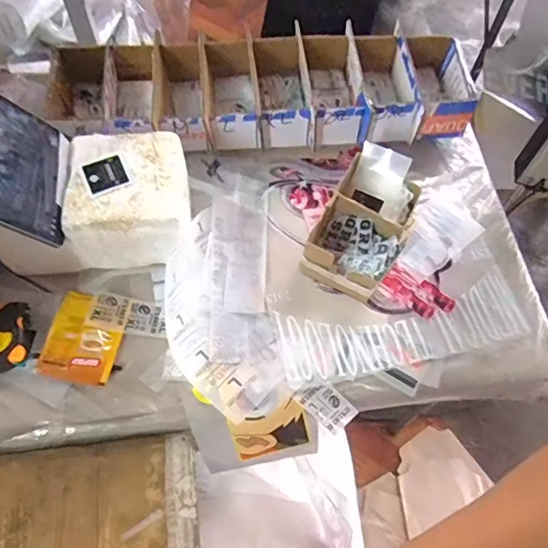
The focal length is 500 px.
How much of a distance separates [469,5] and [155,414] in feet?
8.57

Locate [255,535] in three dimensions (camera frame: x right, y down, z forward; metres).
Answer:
(-0.034, 0.486, 0.923)

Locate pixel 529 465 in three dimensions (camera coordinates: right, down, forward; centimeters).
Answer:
(17.2, 12.9, 33.5)

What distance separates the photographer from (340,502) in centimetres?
107.1

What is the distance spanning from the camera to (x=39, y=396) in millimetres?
579

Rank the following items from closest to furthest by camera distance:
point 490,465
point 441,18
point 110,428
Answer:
1. point 110,428
2. point 490,465
3. point 441,18

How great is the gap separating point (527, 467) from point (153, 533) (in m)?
0.40

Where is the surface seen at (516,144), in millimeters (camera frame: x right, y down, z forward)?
(584, -311, 1199)

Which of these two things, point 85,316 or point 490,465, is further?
point 490,465

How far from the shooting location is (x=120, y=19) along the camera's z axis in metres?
1.52

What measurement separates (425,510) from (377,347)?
33.83 inches

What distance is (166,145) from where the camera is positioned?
631 mm

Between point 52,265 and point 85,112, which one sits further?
point 85,112

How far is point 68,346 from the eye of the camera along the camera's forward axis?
600mm

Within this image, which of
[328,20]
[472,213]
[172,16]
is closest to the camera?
[472,213]

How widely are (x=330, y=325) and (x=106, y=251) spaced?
0.29 meters

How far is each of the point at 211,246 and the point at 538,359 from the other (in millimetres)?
451

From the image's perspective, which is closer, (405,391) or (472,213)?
(405,391)

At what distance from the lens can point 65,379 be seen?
1.919ft

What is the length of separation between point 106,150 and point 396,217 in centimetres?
39.8

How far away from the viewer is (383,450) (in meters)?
1.33

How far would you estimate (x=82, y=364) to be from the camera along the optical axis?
0.59 metres

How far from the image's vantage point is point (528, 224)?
175.1cm
